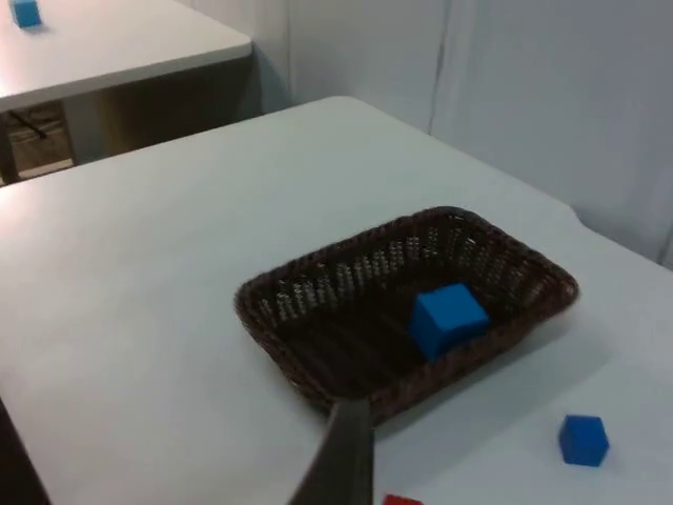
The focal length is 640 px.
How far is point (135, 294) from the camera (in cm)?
68.7
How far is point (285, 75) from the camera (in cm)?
129.0
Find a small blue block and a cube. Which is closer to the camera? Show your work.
Small blue block: at (583, 439), depth ≈ 51.7 cm
Cube: at (32, 18), depth ≈ 136.3 cm
Comparison: 51.7 < 136.3
Closer to the camera: small blue block
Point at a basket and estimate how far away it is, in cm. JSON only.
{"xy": [328, 315], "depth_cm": 65.0}
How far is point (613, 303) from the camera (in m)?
0.700
